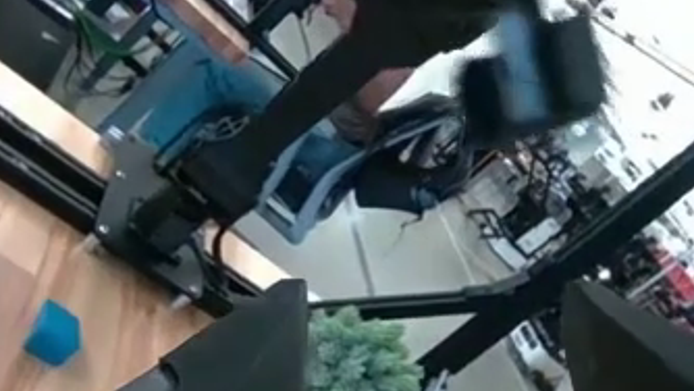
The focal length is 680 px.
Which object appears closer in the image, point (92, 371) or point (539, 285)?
point (92, 371)

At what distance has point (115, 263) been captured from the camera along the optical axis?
26.18 inches

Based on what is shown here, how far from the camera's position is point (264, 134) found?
24.78 inches

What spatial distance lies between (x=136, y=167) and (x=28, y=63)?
166.8 centimetres

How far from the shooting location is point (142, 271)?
681mm

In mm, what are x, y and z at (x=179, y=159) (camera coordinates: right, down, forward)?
(-161, -35, 661)

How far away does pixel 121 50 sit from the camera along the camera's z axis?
2.541 meters

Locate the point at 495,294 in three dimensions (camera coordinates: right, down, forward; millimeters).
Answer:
(175, 116, 783)

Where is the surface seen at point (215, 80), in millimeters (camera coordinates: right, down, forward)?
(-365, -322, 1905)

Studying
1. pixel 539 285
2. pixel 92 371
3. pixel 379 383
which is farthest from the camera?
pixel 539 285

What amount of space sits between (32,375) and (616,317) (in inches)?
19.63

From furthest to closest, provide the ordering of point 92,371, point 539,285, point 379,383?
1. point 539,285
2. point 379,383
3. point 92,371

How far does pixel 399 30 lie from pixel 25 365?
0.388 metres

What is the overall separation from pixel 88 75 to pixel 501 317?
2106 millimetres

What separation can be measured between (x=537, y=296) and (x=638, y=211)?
5.95 inches

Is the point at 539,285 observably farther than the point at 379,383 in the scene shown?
Yes

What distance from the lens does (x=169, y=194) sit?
2.223ft

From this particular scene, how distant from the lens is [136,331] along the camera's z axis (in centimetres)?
61.7

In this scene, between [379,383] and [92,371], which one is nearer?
[92,371]

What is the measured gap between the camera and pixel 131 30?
2.509 meters

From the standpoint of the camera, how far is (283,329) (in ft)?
0.285

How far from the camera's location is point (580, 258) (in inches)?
29.98

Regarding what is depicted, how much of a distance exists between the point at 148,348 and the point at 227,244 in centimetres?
24.7
